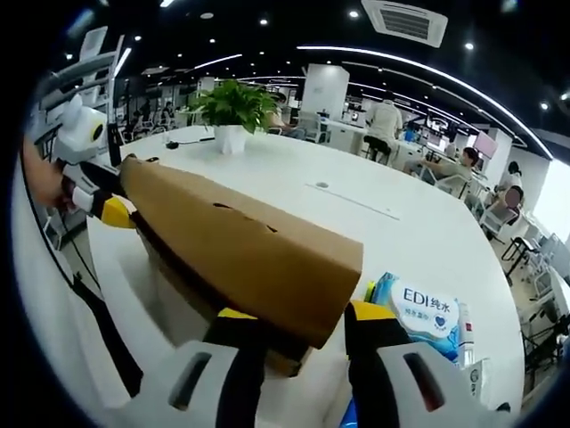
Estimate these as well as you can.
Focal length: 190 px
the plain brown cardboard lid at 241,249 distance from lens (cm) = 9.1
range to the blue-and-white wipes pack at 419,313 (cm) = 15.8
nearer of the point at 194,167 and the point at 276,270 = point at 276,270
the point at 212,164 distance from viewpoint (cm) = 60.6
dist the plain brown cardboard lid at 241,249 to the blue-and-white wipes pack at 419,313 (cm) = 19.7
